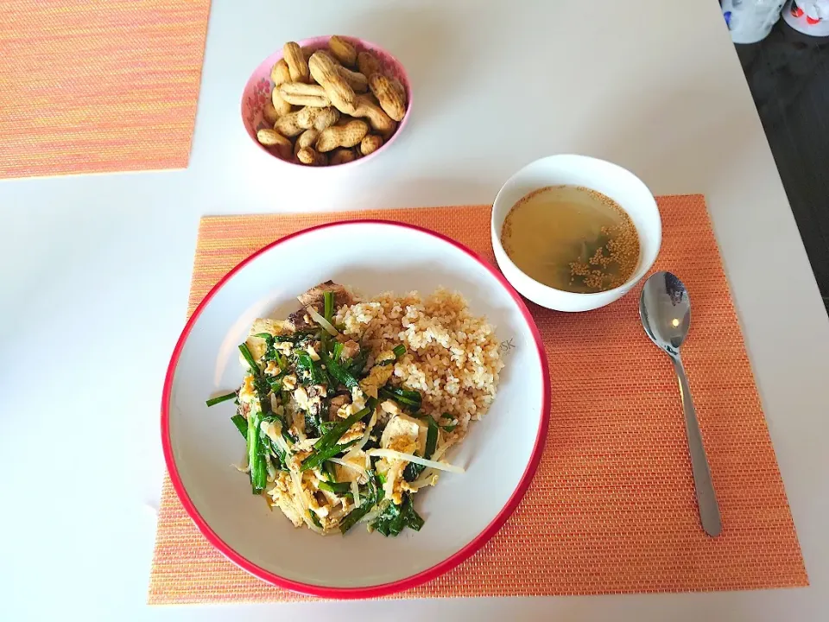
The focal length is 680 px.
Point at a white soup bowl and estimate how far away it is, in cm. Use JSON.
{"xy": [593, 180], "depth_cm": 48.1}
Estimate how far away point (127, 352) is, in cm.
51.8
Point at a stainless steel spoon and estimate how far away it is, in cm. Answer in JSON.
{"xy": [670, 337], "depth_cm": 48.0}
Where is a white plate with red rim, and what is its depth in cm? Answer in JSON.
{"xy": [441, 504], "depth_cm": 42.2}
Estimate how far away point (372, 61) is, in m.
0.565
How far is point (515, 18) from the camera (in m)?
0.639
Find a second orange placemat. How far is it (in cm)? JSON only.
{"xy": [590, 444], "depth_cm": 45.8}
